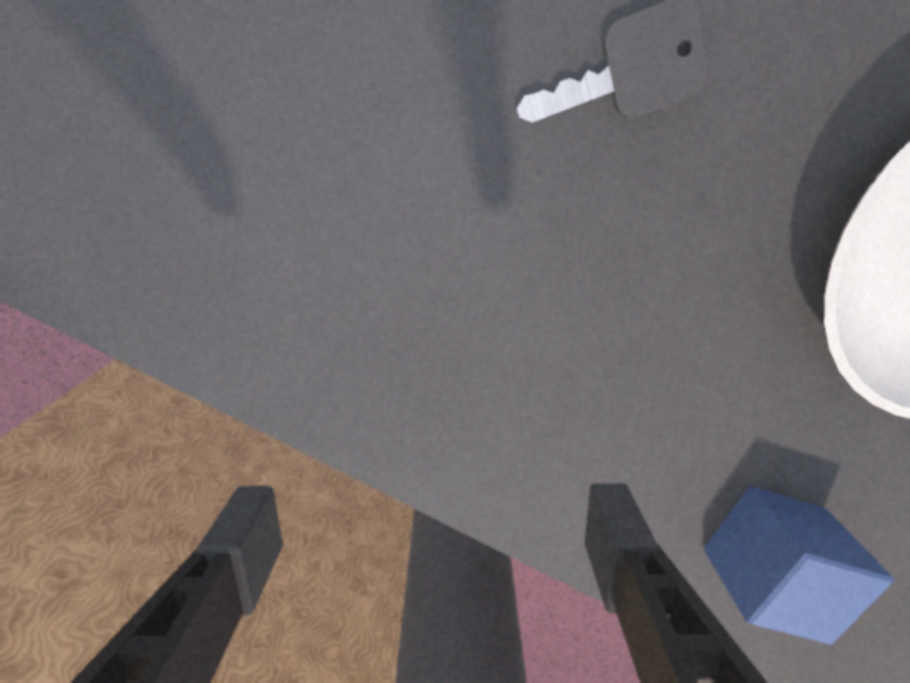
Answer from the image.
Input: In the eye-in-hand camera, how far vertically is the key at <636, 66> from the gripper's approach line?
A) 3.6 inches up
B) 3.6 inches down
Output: A)
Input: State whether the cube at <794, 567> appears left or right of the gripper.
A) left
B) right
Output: B)
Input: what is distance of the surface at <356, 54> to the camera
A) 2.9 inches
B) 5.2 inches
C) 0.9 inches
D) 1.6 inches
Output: B)
